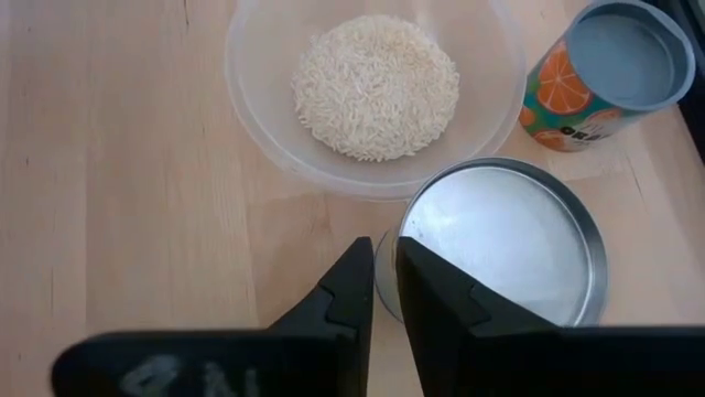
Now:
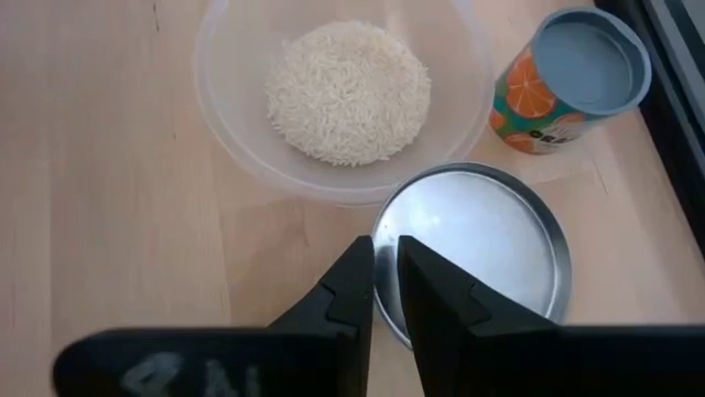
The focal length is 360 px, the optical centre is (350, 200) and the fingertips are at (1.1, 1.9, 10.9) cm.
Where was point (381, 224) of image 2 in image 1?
[409, 219]
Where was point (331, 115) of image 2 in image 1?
[357, 110]
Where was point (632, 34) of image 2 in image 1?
[675, 26]
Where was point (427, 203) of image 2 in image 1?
[456, 199]
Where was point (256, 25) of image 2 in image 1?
[285, 20]
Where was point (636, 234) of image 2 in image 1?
[673, 236]
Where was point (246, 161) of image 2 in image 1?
[275, 155]
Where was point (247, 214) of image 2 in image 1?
[274, 207]
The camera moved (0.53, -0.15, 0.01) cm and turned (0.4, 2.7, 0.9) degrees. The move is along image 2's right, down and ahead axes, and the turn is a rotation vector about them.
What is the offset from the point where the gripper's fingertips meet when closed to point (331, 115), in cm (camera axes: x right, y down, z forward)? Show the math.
Match in image 1: (357, 110)
Lens distortion: small
With the camera's turn undone = (357, 110) rotated by (-0.4, -2.7, -0.9) degrees = (339, 113)
Shift in x = 339 - 331 = 8 px, too small to triangulate
Depth ≈ 21.8 cm
Right of the camera = (x - centre x) × depth / focal length = (331 - 350) × 21.8 / 360 = -1.2 cm
Down from the camera = (y - centre y) × depth / focal length = (115 - 200) × 21.8 / 360 = -5.1 cm
Offset = (right, down, depth) - fingertips = (-1.2, -5.1, 21.8) - (1.1, 1.9, 10.9) = (-2.3, -7.0, 10.9) cm
Between the fingers? no
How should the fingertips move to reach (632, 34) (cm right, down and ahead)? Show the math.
Match in image 1: (675, 26)
Lens distortion: small, but there's too little parallax to triangulate reliably
Depth ≈ 19.2 cm
Right of the camera ≈ 15.3 cm
Down from the camera ≈ -9.0 cm
Offset = (right, down, depth) - fingertips = (15.3, -9.0, 19.2) - (1.1, 1.9, 10.9) = (14.2, -10.9, 8.3) cm
Between the fingers? no
